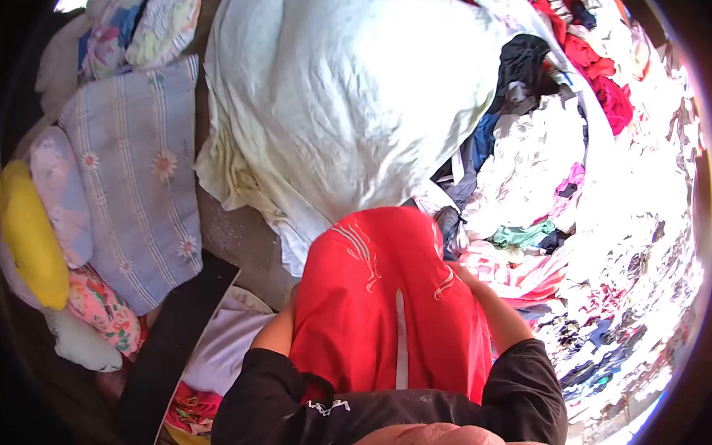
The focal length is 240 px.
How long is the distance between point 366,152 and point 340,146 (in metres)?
0.113

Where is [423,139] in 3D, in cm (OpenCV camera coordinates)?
(24.3, -29.5, 77.6)

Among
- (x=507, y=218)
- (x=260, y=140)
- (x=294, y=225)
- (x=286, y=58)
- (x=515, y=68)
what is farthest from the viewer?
(x=294, y=225)

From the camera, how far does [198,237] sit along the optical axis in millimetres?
1284

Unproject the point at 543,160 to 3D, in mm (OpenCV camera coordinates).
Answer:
(644, -199, 594)

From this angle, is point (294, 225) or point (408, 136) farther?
point (294, 225)

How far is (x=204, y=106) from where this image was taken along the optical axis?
93.5cm

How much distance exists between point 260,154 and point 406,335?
93.0 cm

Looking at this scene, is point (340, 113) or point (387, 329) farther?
point (340, 113)

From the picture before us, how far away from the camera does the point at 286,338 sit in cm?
52.7

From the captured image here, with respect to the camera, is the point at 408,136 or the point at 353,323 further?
the point at 408,136

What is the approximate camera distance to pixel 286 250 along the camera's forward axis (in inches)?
47.93

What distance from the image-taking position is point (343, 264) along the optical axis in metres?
0.638

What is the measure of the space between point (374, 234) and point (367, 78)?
517 millimetres

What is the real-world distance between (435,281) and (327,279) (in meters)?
0.278

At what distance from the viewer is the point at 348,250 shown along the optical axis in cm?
68.5

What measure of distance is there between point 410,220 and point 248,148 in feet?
2.615

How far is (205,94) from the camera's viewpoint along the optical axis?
2.958 ft

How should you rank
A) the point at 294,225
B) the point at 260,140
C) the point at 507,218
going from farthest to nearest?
1. the point at 294,225
2. the point at 260,140
3. the point at 507,218

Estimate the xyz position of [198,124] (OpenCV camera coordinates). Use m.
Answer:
(-0.874, -0.527, 0.998)

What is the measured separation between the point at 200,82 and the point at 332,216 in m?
1.022

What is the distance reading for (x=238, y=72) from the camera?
77.9cm

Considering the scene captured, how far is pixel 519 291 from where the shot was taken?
3.016ft
